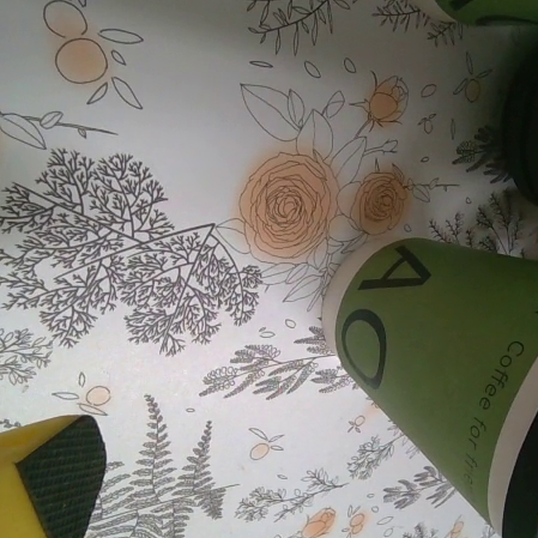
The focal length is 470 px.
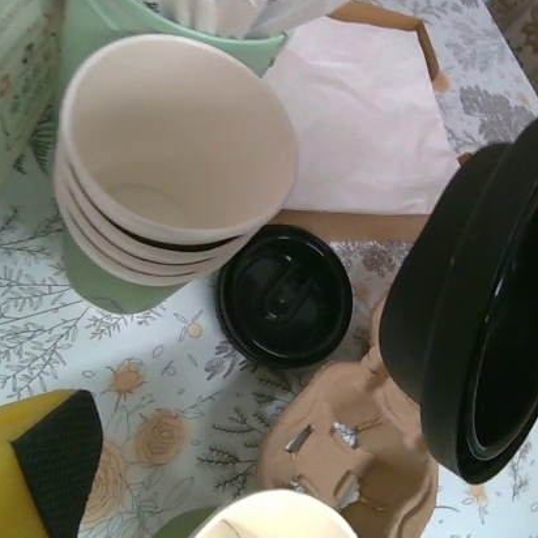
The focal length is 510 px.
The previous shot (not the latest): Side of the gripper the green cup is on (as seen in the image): right
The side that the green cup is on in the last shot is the left.
